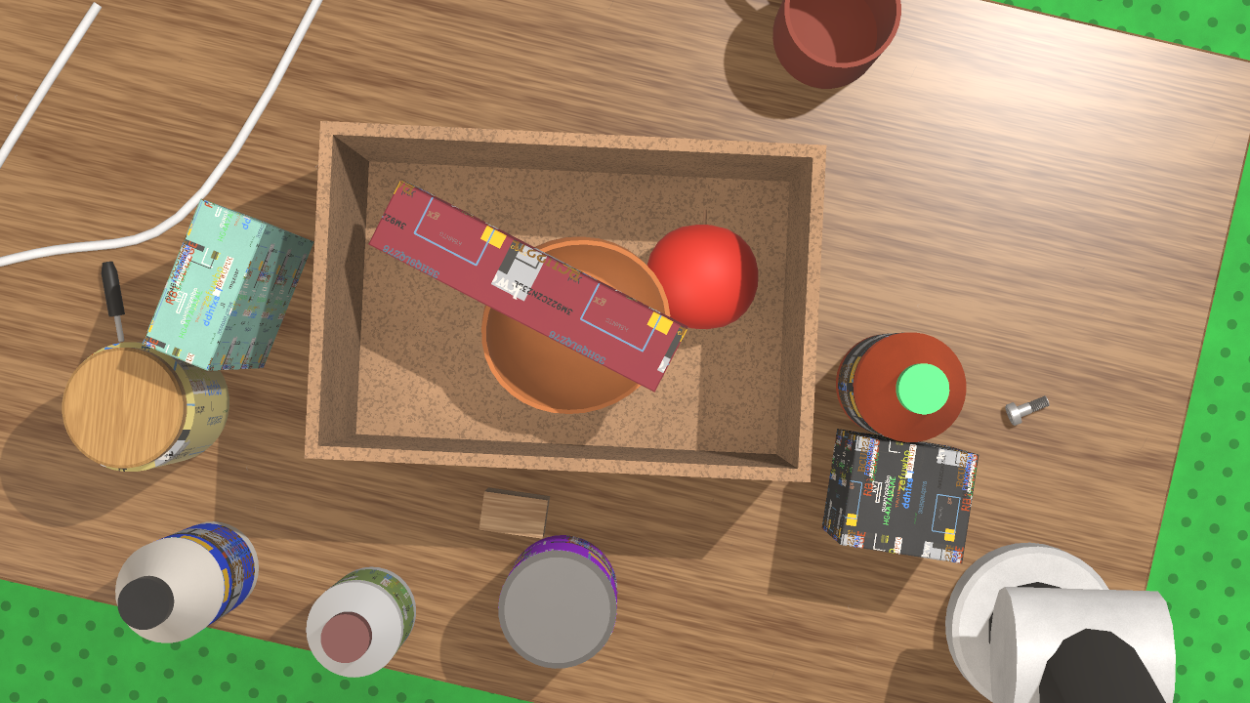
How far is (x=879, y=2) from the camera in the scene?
1304mm

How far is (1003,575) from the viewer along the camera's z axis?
1311mm

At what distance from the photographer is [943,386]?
3.850 feet

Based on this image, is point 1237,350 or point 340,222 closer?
point 340,222

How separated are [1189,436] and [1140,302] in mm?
872

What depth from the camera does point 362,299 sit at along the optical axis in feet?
4.406

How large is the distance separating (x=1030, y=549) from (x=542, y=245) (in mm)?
382

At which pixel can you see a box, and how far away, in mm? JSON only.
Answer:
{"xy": [527, 285], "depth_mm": 1204}

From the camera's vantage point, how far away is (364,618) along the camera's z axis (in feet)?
4.036

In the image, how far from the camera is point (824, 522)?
1332 mm

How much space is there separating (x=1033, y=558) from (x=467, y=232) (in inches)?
17.10

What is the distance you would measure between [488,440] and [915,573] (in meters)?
0.303

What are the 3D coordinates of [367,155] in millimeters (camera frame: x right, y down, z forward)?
(-169, -128, 1301)

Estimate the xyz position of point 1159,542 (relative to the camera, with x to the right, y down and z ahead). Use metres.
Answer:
(0.583, 0.208, 2.166)

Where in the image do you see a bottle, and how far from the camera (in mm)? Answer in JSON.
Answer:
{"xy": [901, 386], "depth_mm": 1174}

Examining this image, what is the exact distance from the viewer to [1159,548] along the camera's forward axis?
2166 millimetres

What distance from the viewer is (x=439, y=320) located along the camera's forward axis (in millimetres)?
1343

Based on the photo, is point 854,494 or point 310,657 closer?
point 854,494

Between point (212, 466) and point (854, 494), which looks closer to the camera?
point (854, 494)
